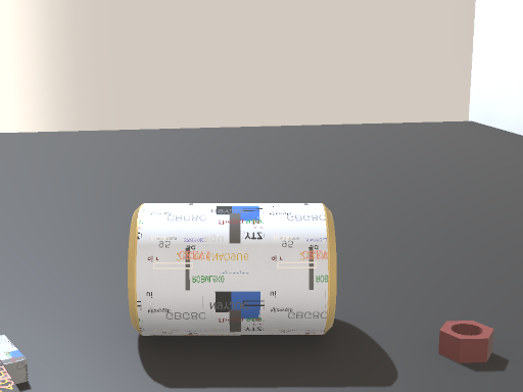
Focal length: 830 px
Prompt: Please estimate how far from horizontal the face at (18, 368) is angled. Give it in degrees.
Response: 90

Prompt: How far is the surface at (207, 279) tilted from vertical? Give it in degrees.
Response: 9

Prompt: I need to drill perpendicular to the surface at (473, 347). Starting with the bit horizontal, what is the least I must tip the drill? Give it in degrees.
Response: 0

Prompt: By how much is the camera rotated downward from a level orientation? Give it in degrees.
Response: 13

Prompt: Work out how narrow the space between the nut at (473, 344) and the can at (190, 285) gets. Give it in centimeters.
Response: 5.6

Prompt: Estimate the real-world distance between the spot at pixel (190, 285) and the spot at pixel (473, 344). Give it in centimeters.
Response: 15.1

